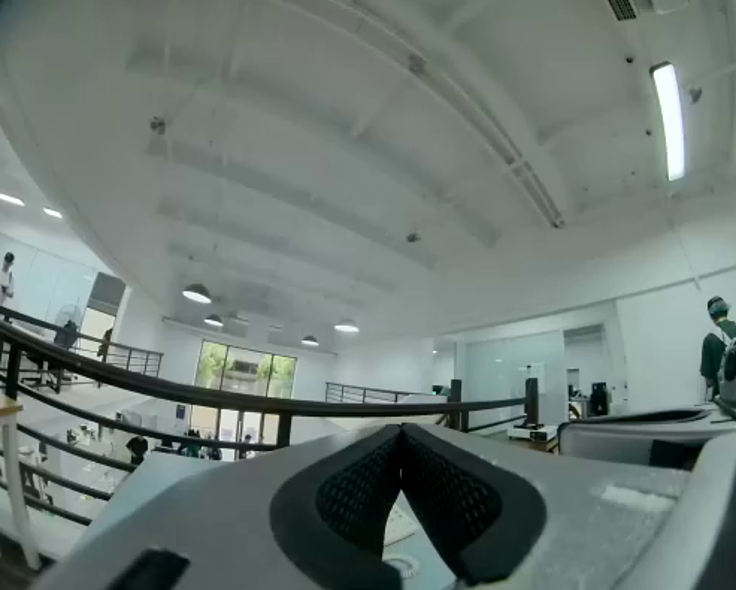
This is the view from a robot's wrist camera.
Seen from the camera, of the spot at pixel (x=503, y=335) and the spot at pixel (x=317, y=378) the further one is the spot at pixel (x=317, y=378).
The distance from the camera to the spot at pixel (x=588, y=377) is 421 cm.
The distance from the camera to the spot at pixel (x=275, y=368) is 676 cm.
